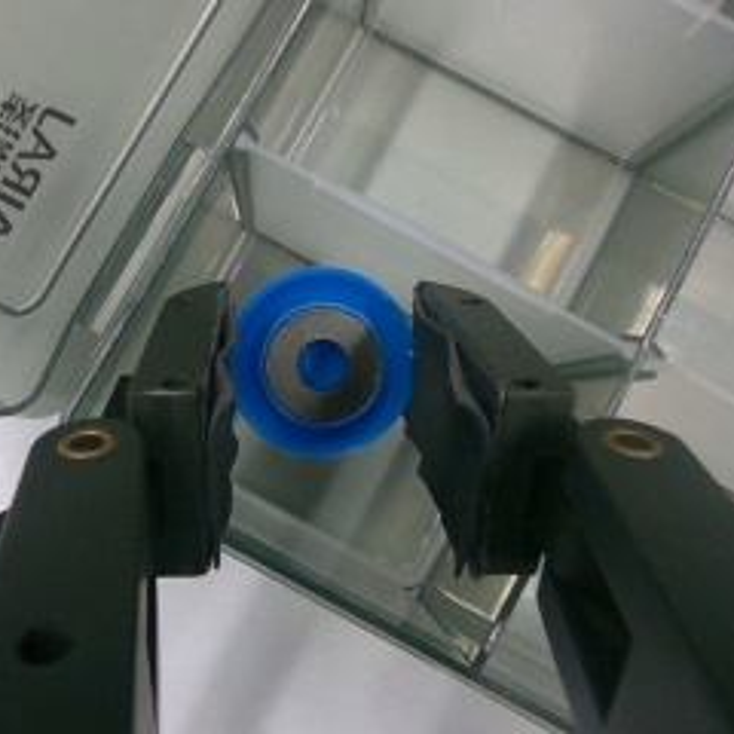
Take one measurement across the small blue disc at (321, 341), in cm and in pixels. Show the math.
True size ≈ 2.7 cm
Edge pixels: (321, 267), (321, 457)
Size in the image = 457 - 267 = 190 px
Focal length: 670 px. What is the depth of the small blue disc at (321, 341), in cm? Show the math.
Depth = focal length × true size / size in the image = 670 × 2.7 / 190 = 9.5 cm
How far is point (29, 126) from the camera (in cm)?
11.9
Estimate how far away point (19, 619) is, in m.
0.05
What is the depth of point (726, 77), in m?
0.10
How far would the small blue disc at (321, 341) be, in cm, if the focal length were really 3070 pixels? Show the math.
Depth = focal length × true size / size in the image = 3070 × 2.7 / 190 = 43.6 cm
